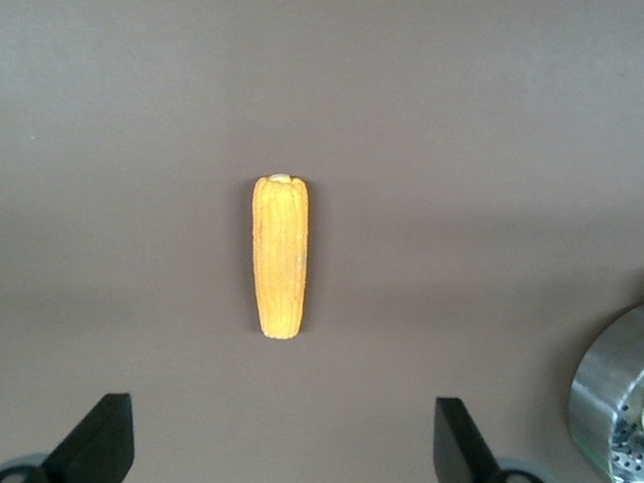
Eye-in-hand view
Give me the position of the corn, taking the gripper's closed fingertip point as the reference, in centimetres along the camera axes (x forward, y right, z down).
(29.2, -2.7, -8.4)
